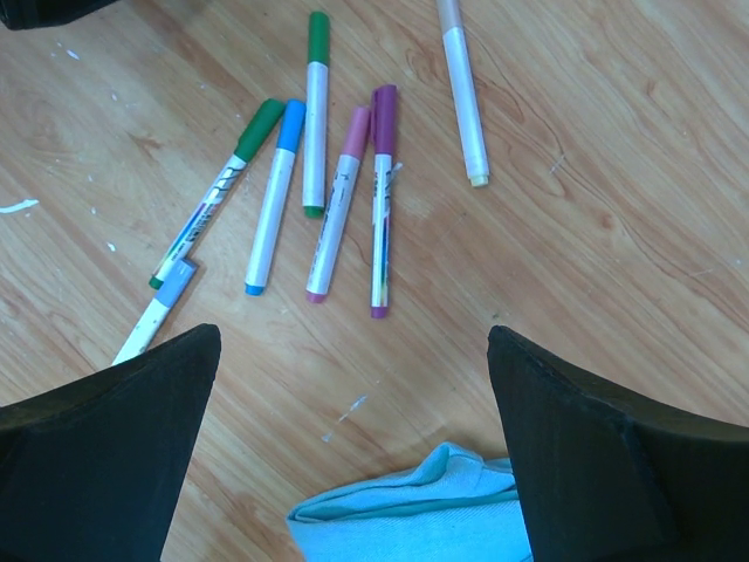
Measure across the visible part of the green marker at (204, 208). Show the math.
Physical size ≈ 14.1 cm
Edges: (153, 287), (277, 100)
Size in the image = √((277 − 153)² + (287 − 100)²) = 224 px
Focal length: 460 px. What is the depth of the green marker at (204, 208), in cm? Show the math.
Depth = focal length × physical size / size in the image = 460 × 14.1 / 224 = 29.0 cm
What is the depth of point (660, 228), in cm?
27.7
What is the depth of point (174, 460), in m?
0.118
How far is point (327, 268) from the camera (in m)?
0.281
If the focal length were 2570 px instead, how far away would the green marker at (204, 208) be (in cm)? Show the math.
Depth = focal length × physical size / size in the image = 2570 × 14.1 / 224 = 161.8 cm
